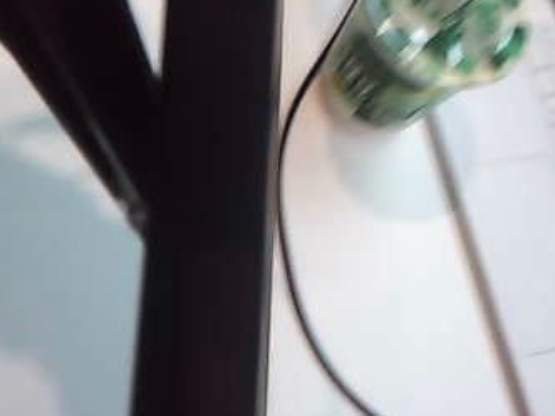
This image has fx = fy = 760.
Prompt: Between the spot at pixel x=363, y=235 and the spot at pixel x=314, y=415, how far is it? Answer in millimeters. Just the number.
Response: 101

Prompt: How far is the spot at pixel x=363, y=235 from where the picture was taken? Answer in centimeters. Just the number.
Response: 42.5

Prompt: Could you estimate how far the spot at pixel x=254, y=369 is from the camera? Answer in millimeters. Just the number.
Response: 71

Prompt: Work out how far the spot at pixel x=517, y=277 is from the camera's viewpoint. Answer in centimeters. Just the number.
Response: 44.3

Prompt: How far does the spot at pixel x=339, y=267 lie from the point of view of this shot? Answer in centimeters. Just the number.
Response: 41.4

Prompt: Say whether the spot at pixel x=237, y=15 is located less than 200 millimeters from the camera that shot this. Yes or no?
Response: yes

